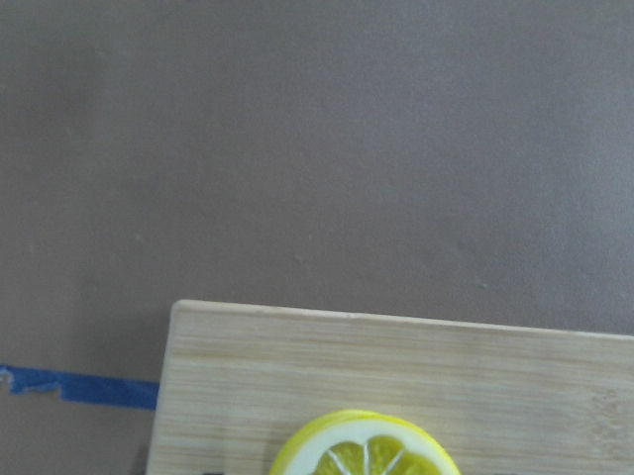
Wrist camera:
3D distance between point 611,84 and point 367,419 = 7 inches
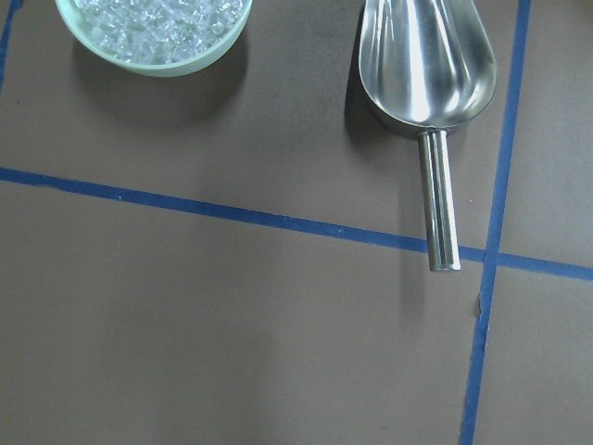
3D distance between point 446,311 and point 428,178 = 4 inches
